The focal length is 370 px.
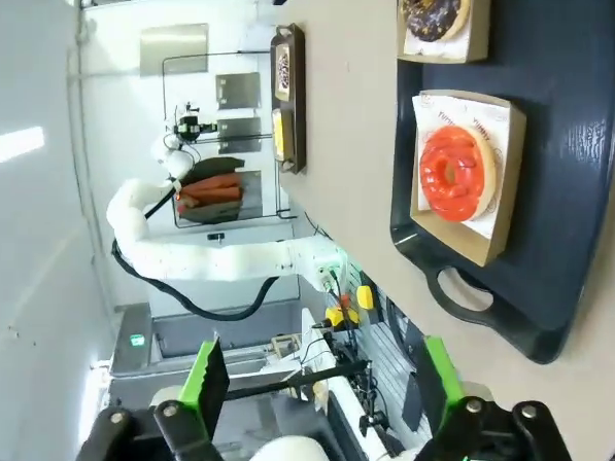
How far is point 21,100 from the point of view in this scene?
81.91 inches

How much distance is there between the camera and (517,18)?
253mm

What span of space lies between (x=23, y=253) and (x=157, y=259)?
1.950 meters

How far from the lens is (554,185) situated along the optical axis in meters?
0.255

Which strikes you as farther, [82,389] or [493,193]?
[82,389]

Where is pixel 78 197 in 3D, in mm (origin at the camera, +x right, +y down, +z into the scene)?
(-2342, -363, 3323)

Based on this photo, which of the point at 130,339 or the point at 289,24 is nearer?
the point at 289,24

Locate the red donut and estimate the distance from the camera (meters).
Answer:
(456, 172), 0.322 meters

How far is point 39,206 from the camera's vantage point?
7.918ft

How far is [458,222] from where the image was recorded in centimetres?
33.8

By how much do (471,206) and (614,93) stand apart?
0.545 ft

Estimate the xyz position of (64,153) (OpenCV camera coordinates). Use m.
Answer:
(-2.292, -0.744, 2.955)

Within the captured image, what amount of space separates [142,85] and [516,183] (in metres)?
4.217

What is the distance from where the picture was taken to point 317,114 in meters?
0.797

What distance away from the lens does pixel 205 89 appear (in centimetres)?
392.2

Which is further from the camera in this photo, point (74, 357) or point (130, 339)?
point (130, 339)

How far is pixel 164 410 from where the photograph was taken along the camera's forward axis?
0.095 m

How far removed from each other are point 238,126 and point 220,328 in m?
2.520
